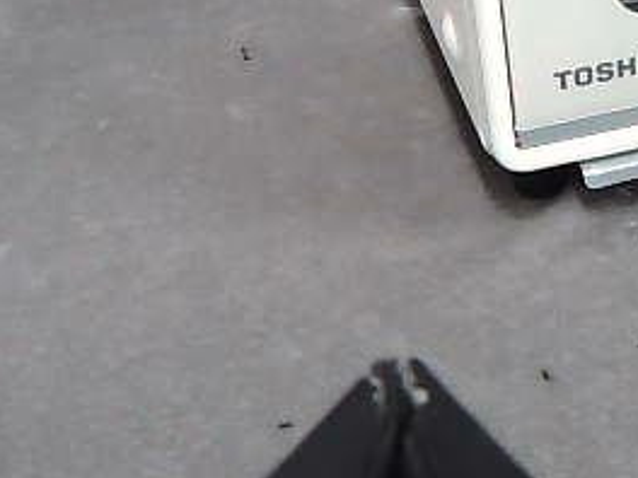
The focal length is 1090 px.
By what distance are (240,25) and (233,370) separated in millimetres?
248

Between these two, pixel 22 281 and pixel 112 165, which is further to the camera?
pixel 112 165

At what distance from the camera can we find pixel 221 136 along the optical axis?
443mm

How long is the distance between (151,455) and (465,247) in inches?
4.62

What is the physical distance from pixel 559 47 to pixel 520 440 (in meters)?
0.114

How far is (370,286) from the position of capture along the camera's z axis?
1.136 ft

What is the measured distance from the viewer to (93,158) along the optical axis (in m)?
0.448

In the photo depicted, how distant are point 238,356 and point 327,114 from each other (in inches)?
5.56

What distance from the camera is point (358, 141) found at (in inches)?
16.55

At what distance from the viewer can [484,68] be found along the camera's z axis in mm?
316

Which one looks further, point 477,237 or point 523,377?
point 477,237

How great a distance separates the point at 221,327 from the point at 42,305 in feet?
0.220

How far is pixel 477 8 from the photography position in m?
0.305

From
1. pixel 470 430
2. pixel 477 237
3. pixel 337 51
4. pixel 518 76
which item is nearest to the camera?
pixel 470 430

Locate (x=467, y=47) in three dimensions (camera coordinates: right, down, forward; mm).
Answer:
(46, -60, 335)

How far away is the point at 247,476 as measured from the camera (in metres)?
0.292

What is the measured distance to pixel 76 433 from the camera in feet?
1.048

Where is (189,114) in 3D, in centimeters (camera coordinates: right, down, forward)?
(-5.4, -5.3, 46.4)

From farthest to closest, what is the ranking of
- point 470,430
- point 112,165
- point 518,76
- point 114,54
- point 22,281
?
point 114,54
point 112,165
point 22,281
point 518,76
point 470,430

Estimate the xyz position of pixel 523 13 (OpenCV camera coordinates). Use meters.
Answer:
(0.058, -0.064, 0.306)

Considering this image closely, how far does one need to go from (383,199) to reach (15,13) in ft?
0.987

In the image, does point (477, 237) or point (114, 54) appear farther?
point (114, 54)

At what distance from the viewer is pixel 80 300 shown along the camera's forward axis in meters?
0.371
